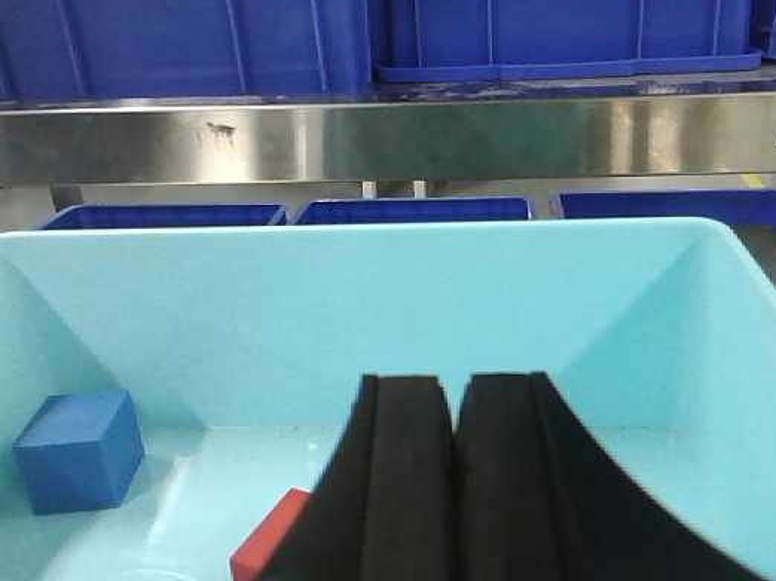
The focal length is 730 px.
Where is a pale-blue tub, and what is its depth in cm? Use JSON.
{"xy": [422, 321], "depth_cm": 32.9}
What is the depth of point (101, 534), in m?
0.29
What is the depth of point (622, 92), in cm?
54.0
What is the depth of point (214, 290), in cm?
32.8
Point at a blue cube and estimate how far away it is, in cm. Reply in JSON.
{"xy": [79, 448], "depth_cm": 29.1}
